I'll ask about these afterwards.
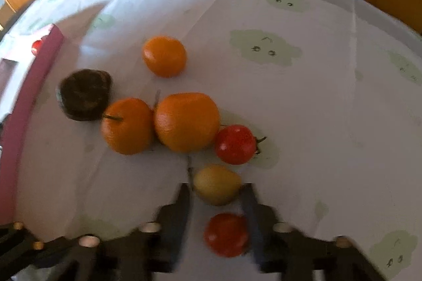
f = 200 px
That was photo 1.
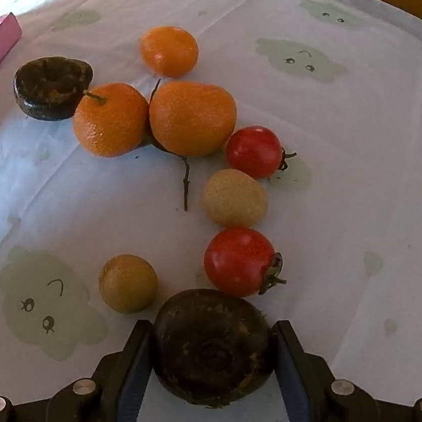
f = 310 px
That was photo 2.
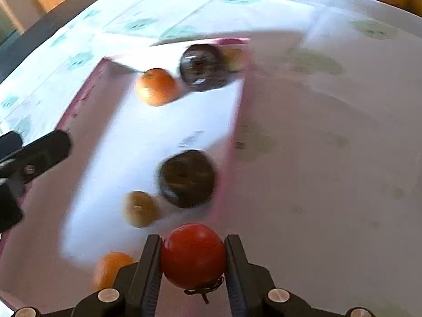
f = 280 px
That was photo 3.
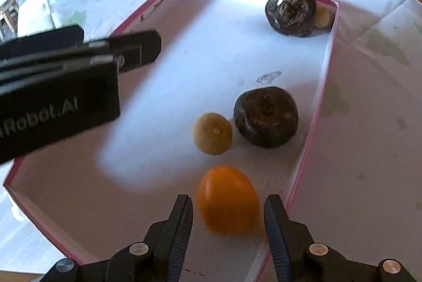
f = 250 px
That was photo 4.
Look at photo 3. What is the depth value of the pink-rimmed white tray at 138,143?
25.6 cm
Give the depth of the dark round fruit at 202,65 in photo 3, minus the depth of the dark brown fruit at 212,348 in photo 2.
14.5 cm
